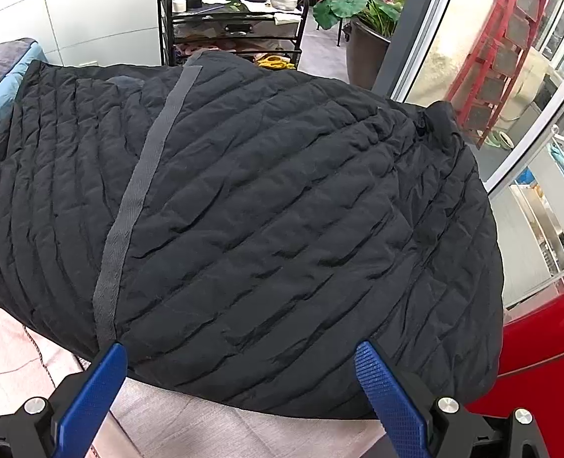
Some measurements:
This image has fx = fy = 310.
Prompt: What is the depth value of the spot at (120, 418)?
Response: The spot at (120, 418) is at a depth of 27.3cm.

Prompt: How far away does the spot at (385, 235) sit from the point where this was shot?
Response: The camera is separated from the spot at (385, 235) by 19.7cm.

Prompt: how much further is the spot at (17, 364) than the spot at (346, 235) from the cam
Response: Along the optical axis, the spot at (17, 364) is offset behind the spot at (346, 235) by 9.5cm.

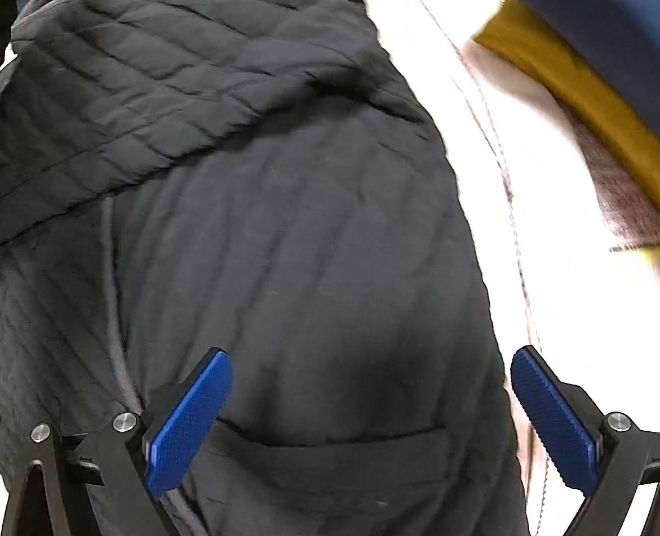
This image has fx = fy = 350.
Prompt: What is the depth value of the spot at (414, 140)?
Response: The spot at (414, 140) is at a depth of 20.3cm.

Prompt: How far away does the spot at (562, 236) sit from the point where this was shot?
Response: The camera is separated from the spot at (562, 236) by 17.7cm.

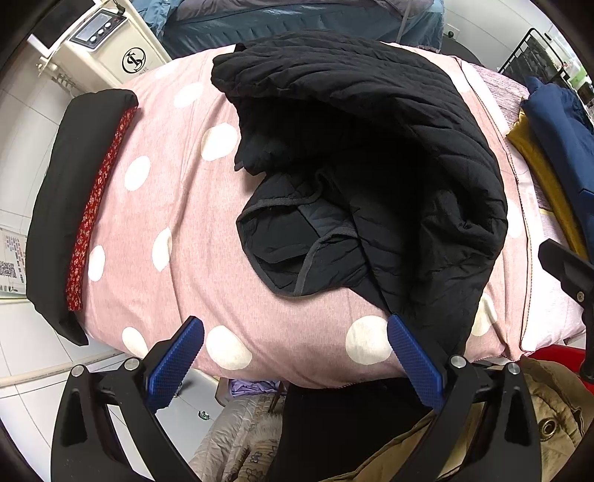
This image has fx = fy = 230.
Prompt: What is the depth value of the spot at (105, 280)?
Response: The spot at (105, 280) is at a depth of 30.4cm.

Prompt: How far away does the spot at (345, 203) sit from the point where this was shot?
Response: The camera is separated from the spot at (345, 203) by 25.6cm.

